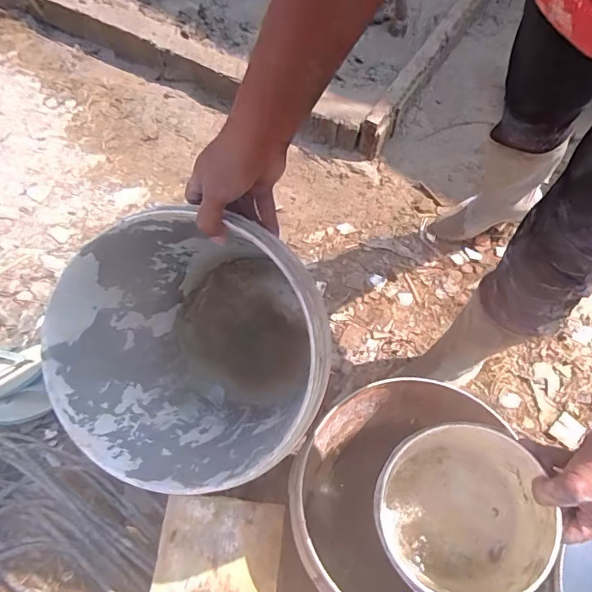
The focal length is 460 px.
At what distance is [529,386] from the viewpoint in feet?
3.29

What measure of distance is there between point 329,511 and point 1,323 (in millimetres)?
802

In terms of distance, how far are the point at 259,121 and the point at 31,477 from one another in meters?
0.73

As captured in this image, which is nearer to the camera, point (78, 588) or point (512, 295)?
point (512, 295)

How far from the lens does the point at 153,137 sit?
143.2 cm

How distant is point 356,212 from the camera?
1.29 meters

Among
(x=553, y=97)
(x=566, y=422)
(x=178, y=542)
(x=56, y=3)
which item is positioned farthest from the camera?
(x=56, y=3)

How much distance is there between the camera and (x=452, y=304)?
1.13 m

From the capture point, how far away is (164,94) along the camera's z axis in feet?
4.99

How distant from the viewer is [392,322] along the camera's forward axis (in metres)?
1.10

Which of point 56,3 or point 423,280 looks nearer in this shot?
point 423,280

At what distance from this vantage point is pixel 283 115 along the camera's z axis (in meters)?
0.44

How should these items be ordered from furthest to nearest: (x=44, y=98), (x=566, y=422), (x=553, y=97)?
(x=44, y=98)
(x=566, y=422)
(x=553, y=97)

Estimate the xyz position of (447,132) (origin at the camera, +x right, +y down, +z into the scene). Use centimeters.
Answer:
(49.8, -53.2, 152.5)

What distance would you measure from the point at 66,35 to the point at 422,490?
5.895 ft

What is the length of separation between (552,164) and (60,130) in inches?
52.70

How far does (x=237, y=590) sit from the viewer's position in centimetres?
60.9

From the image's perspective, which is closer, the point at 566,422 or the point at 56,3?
the point at 566,422

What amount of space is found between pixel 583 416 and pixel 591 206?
2.217ft

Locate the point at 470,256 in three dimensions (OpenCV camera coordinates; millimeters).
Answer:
(464, -103, 1205)

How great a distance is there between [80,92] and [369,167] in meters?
0.94

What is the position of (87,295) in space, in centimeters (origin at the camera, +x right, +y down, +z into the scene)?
(-24.3, 0.1, 55.6)

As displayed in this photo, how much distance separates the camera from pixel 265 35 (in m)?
0.42
